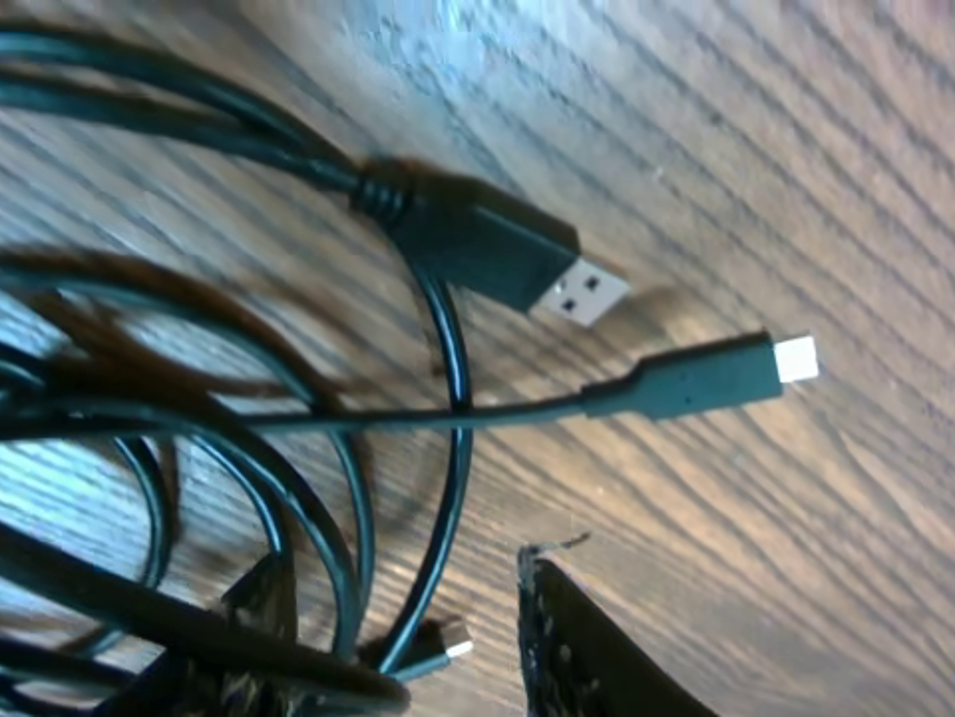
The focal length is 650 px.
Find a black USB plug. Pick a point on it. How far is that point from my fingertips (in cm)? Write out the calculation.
Where the fingertips would meet: pixel (408, 588), depth ≈ 9.5 cm
Black USB plug: pixel (472, 236), depth ≈ 11.5 cm
Ahead = object depth - fingertip depth = 11.5 - 9.5 = 2.0 cm
Right of the fingertips ≈ 1.1 cm
Down from the fingertips ≈ -5.6 cm
Straight-line distance = √(ahead² + right² + down²) = √(2.0² + 1.1² + (-5.6)²) = 6.0 cm
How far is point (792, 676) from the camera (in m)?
0.213
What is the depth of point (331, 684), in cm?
8.0
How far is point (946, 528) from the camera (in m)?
0.193
